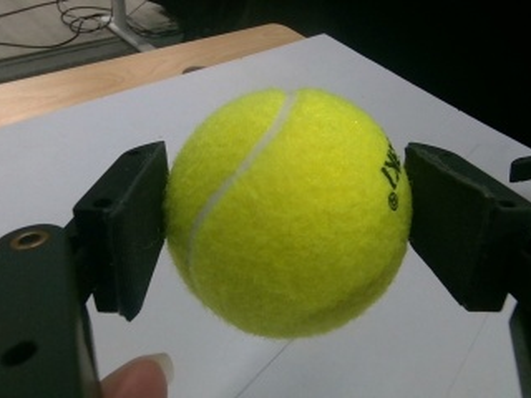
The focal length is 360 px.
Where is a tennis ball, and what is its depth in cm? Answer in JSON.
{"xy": [287, 211], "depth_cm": 8.2}
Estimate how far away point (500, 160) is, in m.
0.44
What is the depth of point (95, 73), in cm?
43.6
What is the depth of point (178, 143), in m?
0.34
